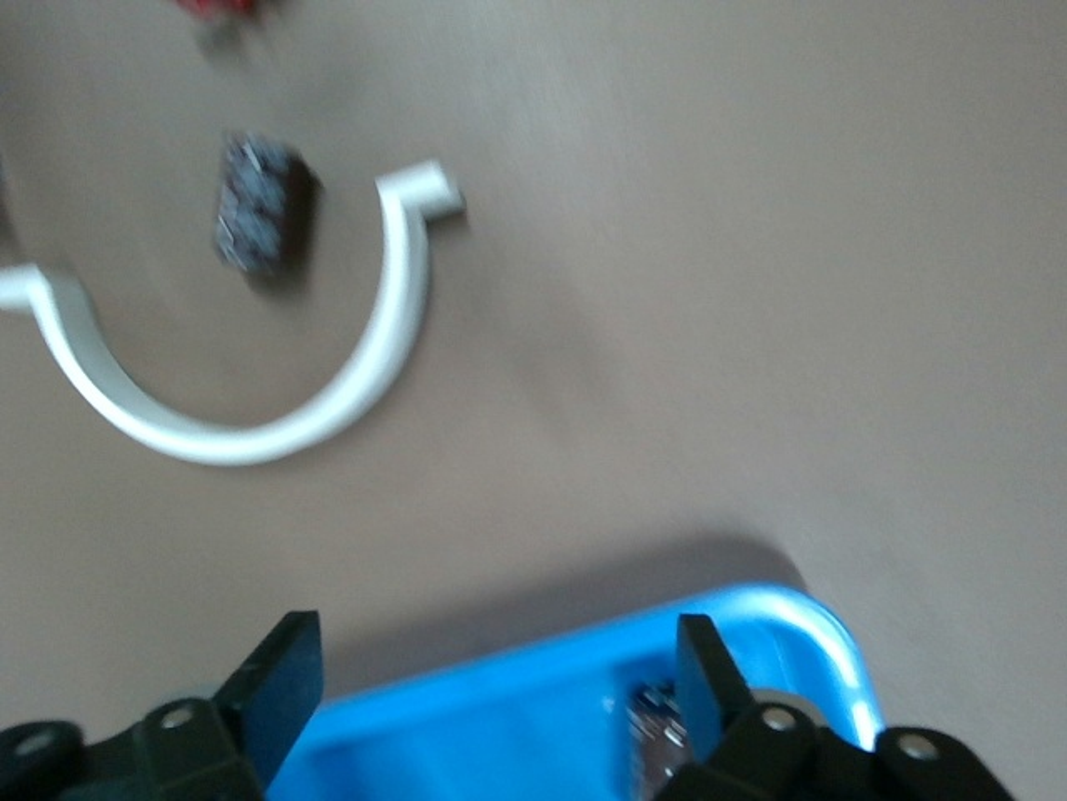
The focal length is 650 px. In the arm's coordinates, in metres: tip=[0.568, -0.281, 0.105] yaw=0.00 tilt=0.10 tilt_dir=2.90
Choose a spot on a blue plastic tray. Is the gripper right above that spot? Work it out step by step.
Blue plastic tray: at (520, 725)
Going straight down, the gripper lands at: (540, 538)
Gap right in the picture ≈ -0.010 m
Gap up in the picture ≈ -0.083 m
Picture right, in the arm's axes = (cos(yaw), sin(yaw)) = (cos(0.00), sin(0.00)) = (1.000, 0.000)
Picture up, in the arm's axes = (-sin(yaw), cos(yaw)) = (0.000, 1.000)
Move = gap right * picture right + gap up * picture up = -0.010 * (1.000, 0.000) + (-0.083) * (0.000, 1.000) = (-0.010, -0.083) m
Goal = tip + move = (0.568, -0.281) + (-0.010, -0.083) = (0.558, -0.364) m
Length of the move = sqrt((-0.010)^2 + (-0.083)^2) = 0.084 m
Lined up (within 0.02 m)? 0.084 >= 0.02, so no
